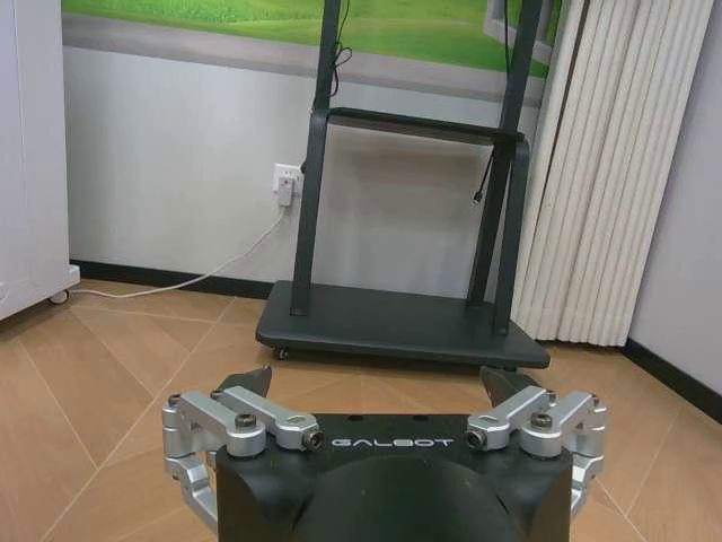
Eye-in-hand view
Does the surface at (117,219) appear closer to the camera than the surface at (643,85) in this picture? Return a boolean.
False
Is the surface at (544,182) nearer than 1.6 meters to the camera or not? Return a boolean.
True
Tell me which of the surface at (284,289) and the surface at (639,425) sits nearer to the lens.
The surface at (639,425)
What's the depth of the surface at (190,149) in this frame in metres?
About 1.34 meters
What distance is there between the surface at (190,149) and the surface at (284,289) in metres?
About 0.52 meters
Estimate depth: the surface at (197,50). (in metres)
About 1.27 meters
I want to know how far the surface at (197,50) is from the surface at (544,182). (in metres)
About 1.06 meters
